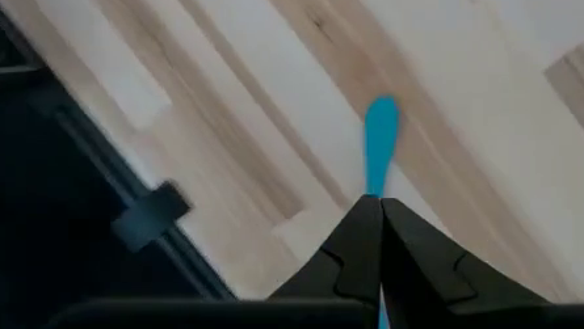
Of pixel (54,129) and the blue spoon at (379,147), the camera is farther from pixel (54,129).
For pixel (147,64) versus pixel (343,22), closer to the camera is pixel (343,22).
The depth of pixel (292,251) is two hundred seventy-three millimetres.
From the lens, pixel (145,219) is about two hundred eighty-eight millimetres away.
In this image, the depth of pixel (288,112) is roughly two hundred fifty millimetres.
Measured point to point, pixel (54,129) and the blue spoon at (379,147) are two hundred fifteen millimetres apart.
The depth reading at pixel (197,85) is two hundred sixty-three millimetres.
